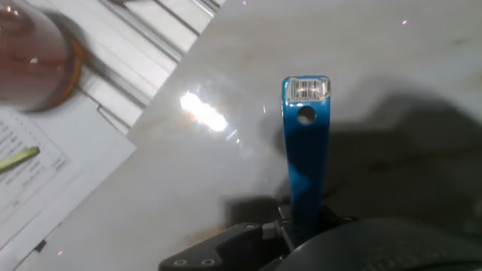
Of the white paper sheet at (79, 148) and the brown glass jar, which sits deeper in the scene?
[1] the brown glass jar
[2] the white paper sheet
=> [2]
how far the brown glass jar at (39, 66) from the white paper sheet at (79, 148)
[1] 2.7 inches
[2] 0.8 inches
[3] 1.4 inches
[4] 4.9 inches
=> [1]
